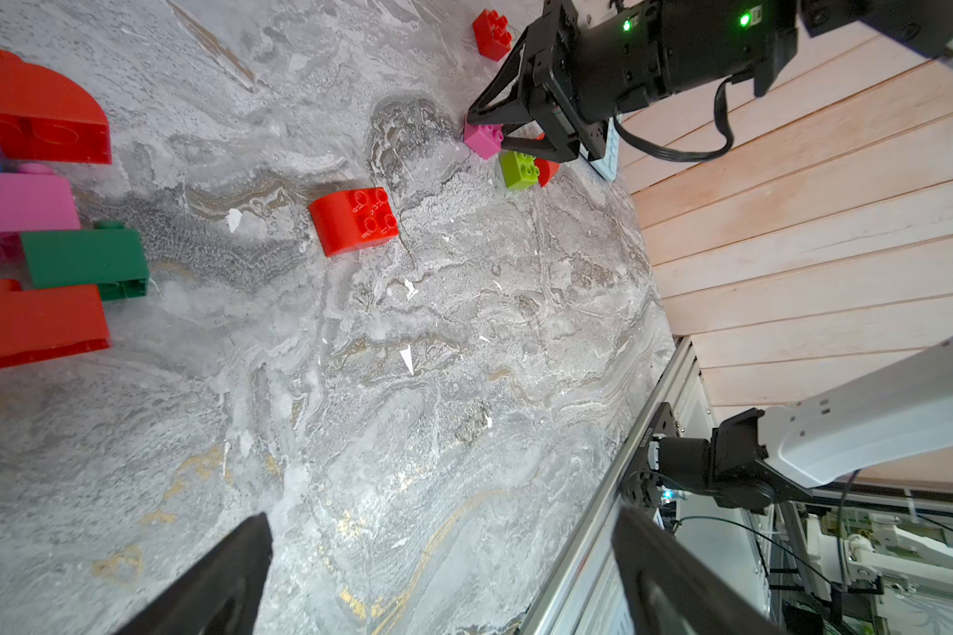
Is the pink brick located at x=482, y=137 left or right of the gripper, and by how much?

It comes to 3.6 cm to the right.

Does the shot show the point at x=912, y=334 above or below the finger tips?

The point at x=912, y=334 appears above the finger tips in the shot.

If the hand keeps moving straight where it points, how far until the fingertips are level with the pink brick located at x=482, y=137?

The pink brick located at x=482, y=137 is 29.8 cm ahead.

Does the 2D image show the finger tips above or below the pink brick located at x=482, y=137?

In the 2D image, the finger tips are below the pink brick located at x=482, y=137.

